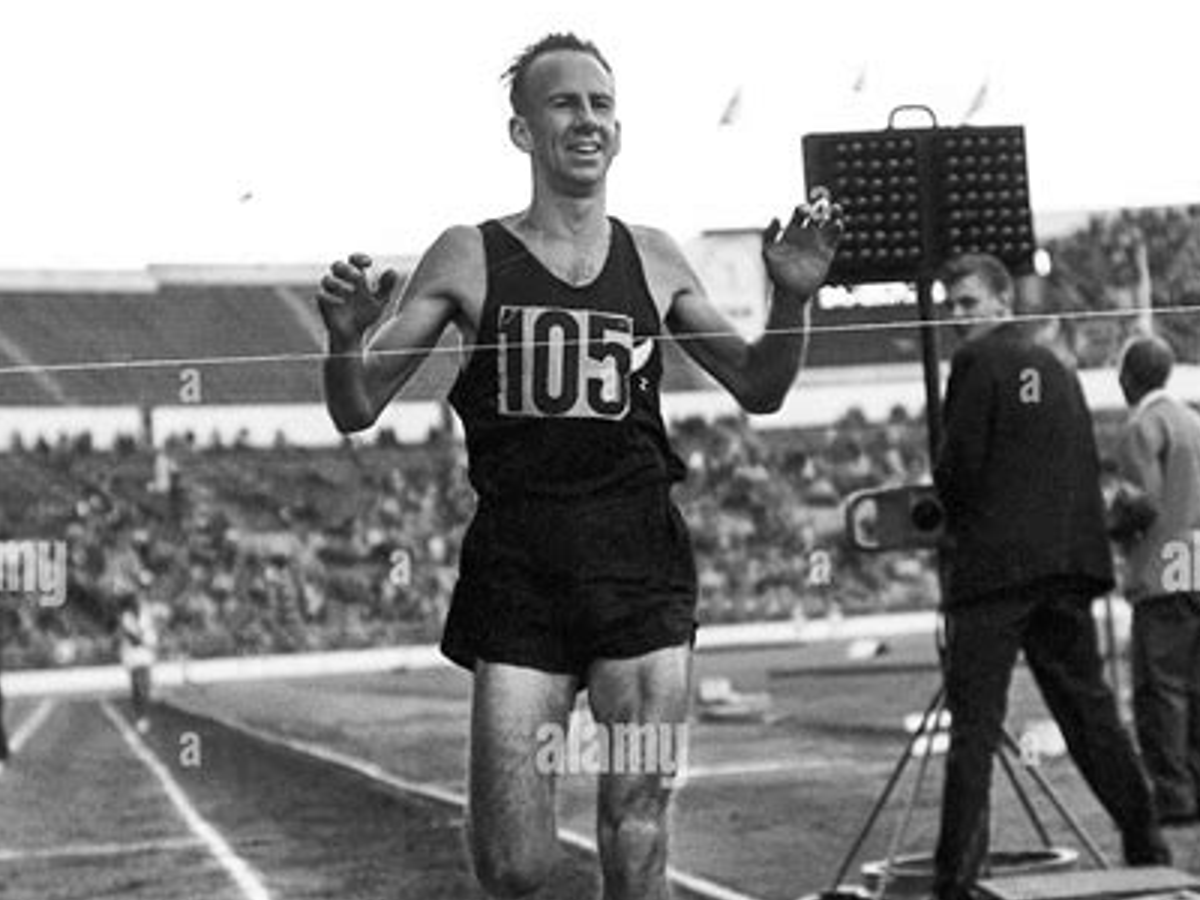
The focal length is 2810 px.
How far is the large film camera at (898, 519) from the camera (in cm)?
907.0
